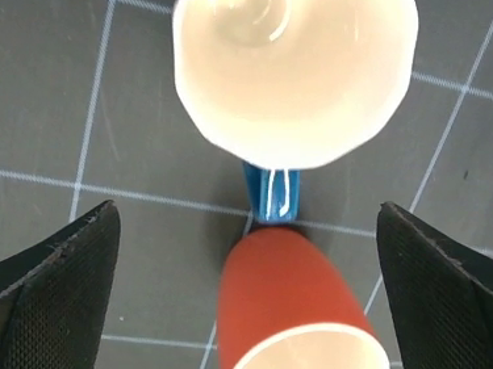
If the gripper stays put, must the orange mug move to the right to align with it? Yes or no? no
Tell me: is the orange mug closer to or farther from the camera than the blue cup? farther
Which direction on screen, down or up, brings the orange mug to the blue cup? up
